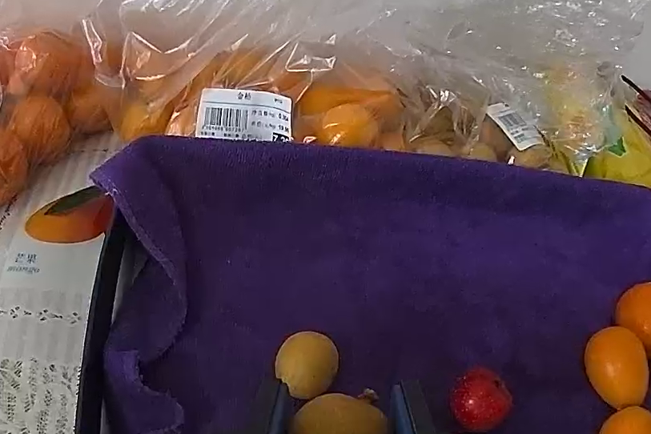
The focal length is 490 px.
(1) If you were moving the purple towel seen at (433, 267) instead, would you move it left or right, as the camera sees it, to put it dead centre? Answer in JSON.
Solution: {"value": "left"}
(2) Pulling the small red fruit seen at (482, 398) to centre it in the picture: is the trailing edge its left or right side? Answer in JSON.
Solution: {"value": "right"}
